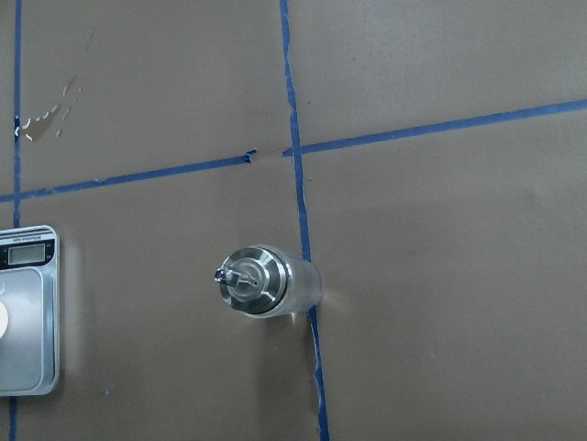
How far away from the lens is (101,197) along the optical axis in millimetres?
550

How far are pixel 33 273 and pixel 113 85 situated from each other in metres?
0.263

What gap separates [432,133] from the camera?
47.8 centimetres

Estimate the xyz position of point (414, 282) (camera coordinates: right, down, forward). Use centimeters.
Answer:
(12.9, 6.8, 45.7)

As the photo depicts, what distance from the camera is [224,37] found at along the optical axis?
0.550 m

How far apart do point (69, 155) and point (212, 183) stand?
212 mm

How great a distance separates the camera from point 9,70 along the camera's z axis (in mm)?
614

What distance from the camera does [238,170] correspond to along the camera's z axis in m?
0.518

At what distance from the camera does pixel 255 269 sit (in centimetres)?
31.8

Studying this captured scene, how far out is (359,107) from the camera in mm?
500

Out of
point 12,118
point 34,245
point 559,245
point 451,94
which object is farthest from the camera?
point 12,118

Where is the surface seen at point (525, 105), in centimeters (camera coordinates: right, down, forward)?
(25.2, -12.4, 46.2)

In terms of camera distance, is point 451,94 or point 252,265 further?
point 451,94

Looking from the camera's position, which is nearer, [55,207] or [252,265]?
[252,265]

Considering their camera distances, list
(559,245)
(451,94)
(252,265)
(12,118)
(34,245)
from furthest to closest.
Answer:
(12,118), (34,245), (451,94), (559,245), (252,265)

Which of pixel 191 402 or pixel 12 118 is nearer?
pixel 191 402

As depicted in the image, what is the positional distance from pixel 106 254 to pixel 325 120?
12.55 inches

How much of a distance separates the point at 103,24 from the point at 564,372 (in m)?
0.703

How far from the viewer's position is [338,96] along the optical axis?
0.507 m

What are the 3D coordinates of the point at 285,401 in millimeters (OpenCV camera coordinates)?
(-10, 200, 464)

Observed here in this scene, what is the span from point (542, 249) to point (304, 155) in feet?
0.899

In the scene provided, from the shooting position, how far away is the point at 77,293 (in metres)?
0.535

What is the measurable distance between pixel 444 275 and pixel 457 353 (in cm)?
8.0
